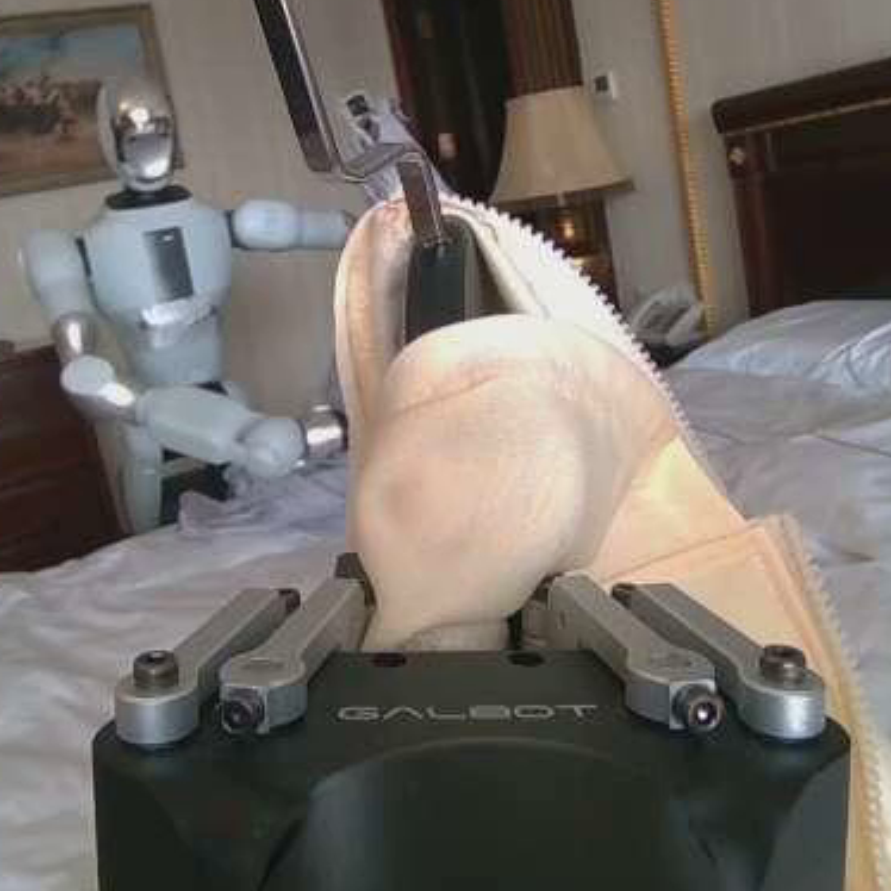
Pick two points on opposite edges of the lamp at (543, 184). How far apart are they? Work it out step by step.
Real span ~ 31.5 cm
Opposite edges: (499, 178), (607, 194)
Apparent span = sqrt((607 - 499)**2 + (194 - 178)**2) = 109 px
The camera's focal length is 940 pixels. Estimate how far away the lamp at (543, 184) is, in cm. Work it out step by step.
Depth = focal length * real span / apparent span = 940 * 31.5 / 109 = 271.7 cm
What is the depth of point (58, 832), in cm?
81.0
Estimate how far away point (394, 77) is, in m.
3.944
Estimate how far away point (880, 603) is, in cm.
92.9
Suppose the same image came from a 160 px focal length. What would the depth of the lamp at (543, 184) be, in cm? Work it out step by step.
Depth = focal length * real span / apparent span = 160 * 31.5 / 109 = 46.2 cm
